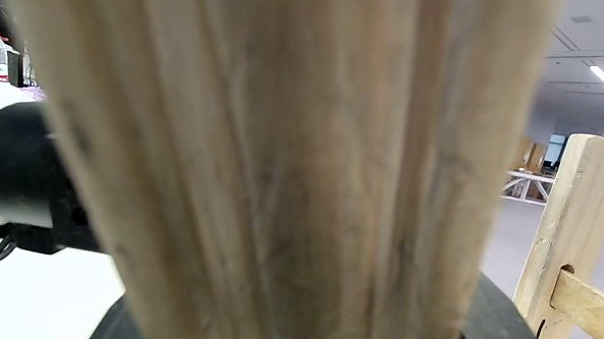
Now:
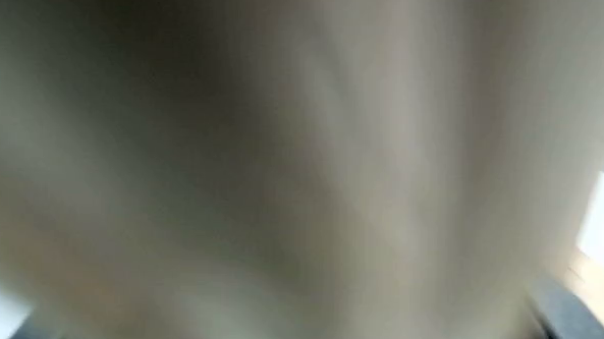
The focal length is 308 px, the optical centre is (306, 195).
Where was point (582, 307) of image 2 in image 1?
on the gripper
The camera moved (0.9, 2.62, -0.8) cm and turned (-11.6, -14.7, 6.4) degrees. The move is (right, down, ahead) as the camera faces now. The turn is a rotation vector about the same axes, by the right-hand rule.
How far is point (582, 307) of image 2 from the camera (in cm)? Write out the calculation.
Same point in image 1: it moves with the camera, so can't triangulate
Depth by eye ≈ 6.4 cm
